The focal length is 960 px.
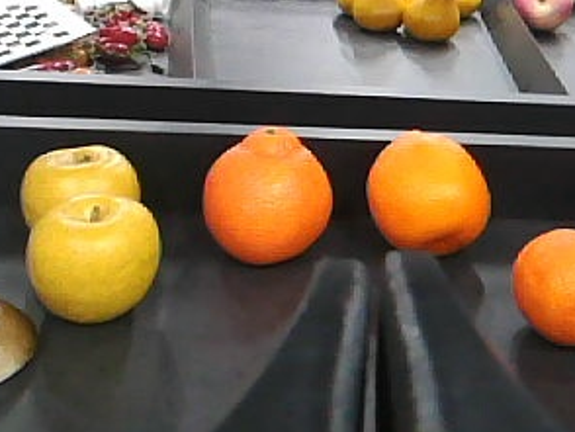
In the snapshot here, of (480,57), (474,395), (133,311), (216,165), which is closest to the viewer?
(474,395)

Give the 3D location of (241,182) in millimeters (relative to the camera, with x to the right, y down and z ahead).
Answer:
(-32, -23, 683)

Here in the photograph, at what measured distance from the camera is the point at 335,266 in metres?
0.117

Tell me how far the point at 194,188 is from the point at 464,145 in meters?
0.217

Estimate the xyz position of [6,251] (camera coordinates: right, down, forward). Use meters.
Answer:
(-0.196, 0.023, 0.715)

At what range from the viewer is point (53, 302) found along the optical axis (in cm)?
61.8

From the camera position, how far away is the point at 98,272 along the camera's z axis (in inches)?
23.90

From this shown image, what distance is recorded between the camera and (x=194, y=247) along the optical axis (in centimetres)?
73.4

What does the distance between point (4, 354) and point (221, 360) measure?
122 millimetres

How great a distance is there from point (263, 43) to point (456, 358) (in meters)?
1.112

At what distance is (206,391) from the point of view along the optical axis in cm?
58.0

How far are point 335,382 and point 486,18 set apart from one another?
1322 mm

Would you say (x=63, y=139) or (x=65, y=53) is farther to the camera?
(x=65, y=53)

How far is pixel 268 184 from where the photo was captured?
681 millimetres

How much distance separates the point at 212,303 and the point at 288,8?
75.1 cm

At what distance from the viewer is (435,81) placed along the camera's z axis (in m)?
1.097

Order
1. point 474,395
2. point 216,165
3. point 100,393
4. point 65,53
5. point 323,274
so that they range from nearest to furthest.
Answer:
point 474,395
point 323,274
point 100,393
point 216,165
point 65,53

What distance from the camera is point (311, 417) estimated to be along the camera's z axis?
83 millimetres

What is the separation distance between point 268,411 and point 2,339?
52.8 centimetres

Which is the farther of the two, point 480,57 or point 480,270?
point 480,57

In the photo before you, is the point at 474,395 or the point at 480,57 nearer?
the point at 474,395

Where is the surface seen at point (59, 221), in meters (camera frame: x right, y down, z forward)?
(-0.139, 0.002, 0.620)

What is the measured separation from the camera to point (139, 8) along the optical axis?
1.199 metres
